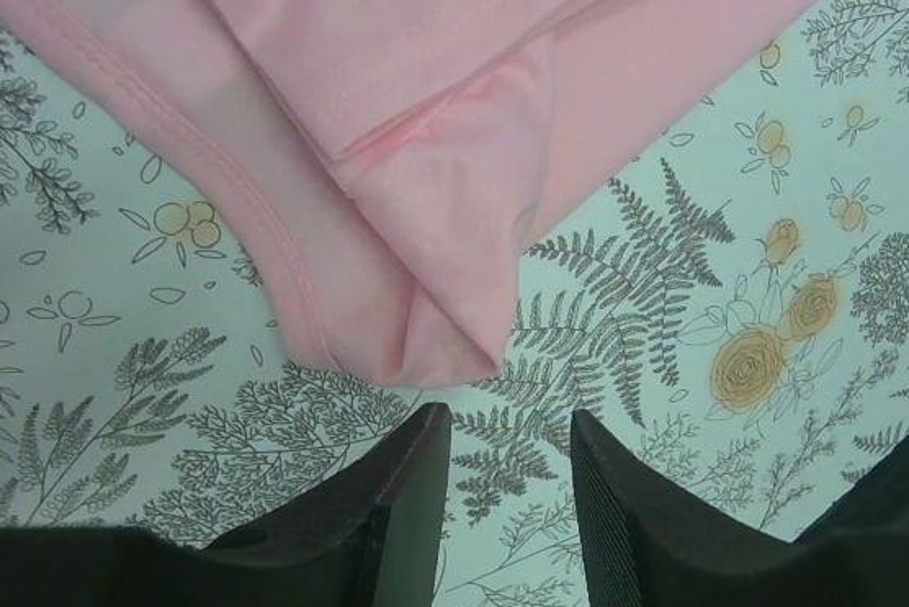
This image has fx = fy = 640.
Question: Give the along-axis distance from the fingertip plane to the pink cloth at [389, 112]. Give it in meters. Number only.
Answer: 0.074

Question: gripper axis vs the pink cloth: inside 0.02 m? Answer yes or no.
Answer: No.

